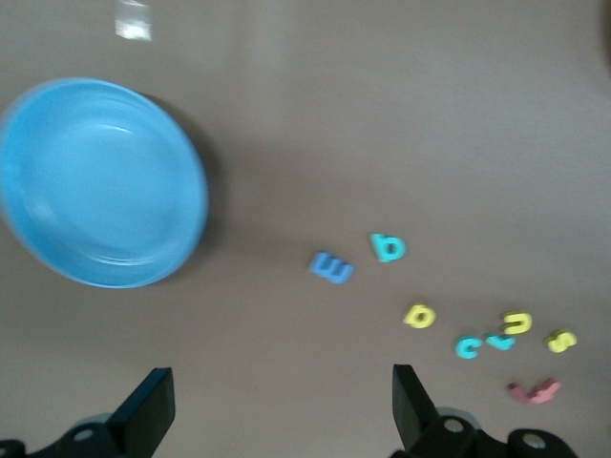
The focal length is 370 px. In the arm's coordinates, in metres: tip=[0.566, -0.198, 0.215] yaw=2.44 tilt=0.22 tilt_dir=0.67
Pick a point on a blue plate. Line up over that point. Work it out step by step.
Blue plate: pixel (105, 195)
Where the gripper would land: (307, 229)
Offset right in the image ≈ -0.201 m
Offset up in the image ≈ 0.038 m
Image right, in the arm's axes = (cos(yaw), sin(yaw)) = (cos(2.44), sin(2.44)) = (-0.764, 0.645)
Image up, in the arm's axes = (-sin(yaw), cos(yaw)) = (-0.645, -0.764)
Move = offset right × image right + offset up × image up = -0.201 × (-0.764, 0.645) + 0.038 × (-0.645, -0.764) = (0.129, -0.159) m
Goal = tip + move = (0.566, -0.198) + (0.129, -0.159) = (0.695, -0.357) m
Distance to move = √(0.129² + (-0.159)²) = 0.205 m
Lined up before moving (within 0.02 m)? 0.205 ≥ 0.02, so no
